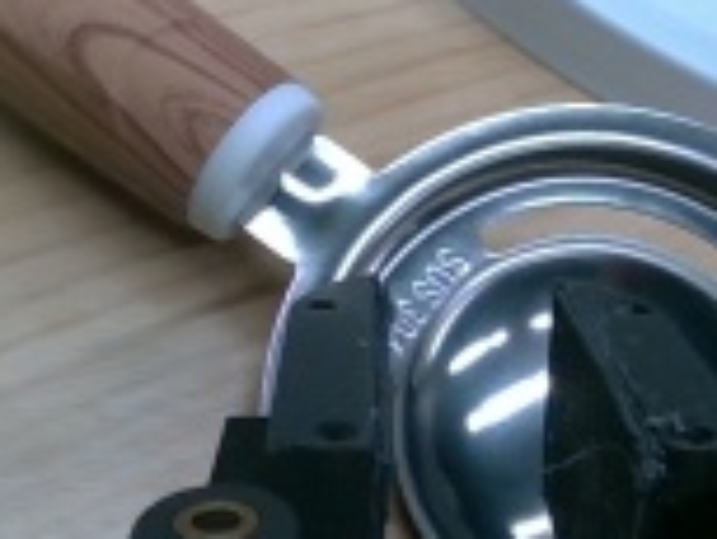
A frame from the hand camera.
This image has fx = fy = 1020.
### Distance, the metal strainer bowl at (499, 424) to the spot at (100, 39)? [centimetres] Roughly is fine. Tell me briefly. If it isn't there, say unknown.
~6 centimeters

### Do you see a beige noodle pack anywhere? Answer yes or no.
no

